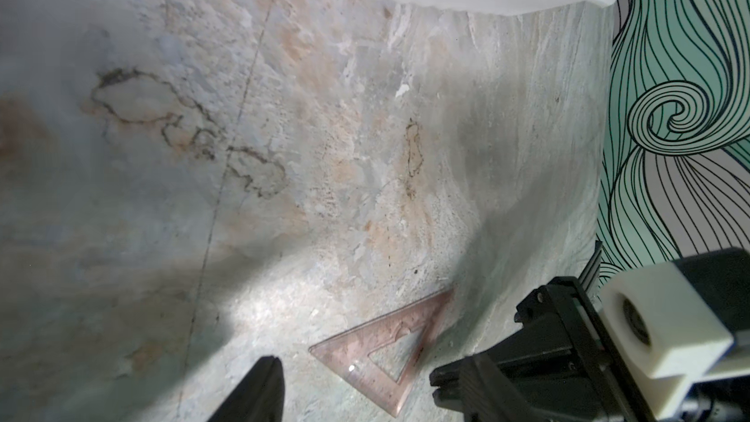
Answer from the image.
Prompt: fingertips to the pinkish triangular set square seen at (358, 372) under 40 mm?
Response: no

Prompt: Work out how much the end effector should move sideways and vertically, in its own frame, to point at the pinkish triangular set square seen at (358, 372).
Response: left 7 mm; down 56 mm

